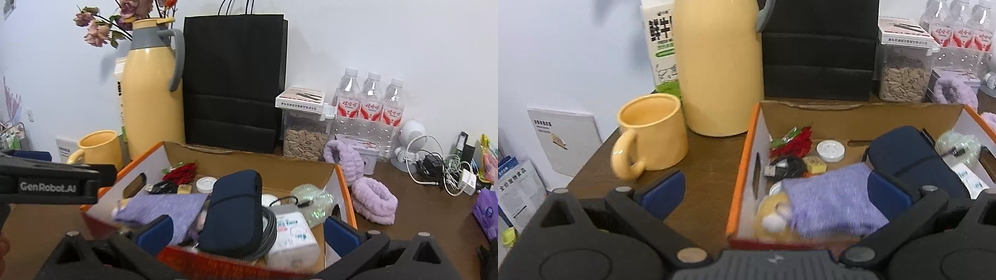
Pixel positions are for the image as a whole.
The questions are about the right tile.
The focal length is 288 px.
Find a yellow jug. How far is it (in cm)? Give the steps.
Pixel: (717, 59)
Edge pixels: (673, 30), (760, 33)
Apparent size = √((760 − 673)² + (33 − 30)²) = 87 px
Actual size ≈ 12.9 cm
Depth = focal length × actual size ÷ apparent size = 288 × 12.9 ÷ 87 = 42.7 cm
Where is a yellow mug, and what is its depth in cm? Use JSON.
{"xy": [651, 133], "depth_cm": 34.9}
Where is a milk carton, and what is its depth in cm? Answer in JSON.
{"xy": [662, 33], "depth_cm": 48.5}
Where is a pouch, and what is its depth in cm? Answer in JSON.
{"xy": [905, 156], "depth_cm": 28.3}
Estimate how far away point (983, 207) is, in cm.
7.0
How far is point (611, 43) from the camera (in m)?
0.699
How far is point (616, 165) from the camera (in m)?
0.309
